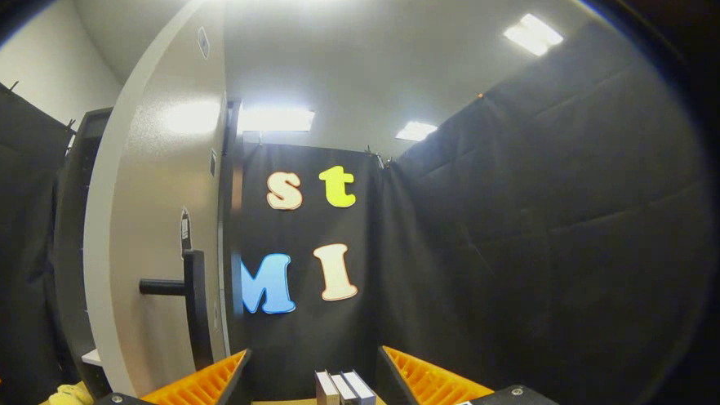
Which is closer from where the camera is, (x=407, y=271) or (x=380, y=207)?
(x=407, y=271)

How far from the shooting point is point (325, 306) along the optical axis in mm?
953

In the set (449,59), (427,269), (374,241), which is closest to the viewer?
(427,269)

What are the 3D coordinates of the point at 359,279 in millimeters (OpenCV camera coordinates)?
(5, 368, 1055)

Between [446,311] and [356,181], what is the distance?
83.3 cm

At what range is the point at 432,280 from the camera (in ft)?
2.92

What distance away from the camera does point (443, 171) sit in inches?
38.18

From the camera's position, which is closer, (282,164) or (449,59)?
(282,164)

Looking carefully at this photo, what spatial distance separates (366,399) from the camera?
371mm

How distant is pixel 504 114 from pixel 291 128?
238.9 centimetres

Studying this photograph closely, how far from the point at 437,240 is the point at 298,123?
2258mm

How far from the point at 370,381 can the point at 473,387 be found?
1055mm

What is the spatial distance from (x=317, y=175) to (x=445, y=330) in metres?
0.97

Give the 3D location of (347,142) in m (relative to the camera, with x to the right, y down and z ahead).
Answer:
(-0.133, -0.830, 3.086)

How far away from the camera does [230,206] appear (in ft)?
1.28

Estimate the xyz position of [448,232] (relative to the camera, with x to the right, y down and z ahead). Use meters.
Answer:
(0.321, 0.111, 0.889)

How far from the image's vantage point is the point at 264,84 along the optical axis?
2.03m

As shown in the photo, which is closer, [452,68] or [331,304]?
[331,304]

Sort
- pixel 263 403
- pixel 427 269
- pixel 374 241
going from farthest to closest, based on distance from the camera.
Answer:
pixel 374 241, pixel 427 269, pixel 263 403

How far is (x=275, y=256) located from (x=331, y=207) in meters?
0.37

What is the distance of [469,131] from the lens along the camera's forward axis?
869 millimetres

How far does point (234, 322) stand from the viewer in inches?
13.58

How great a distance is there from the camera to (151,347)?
0.308 ft
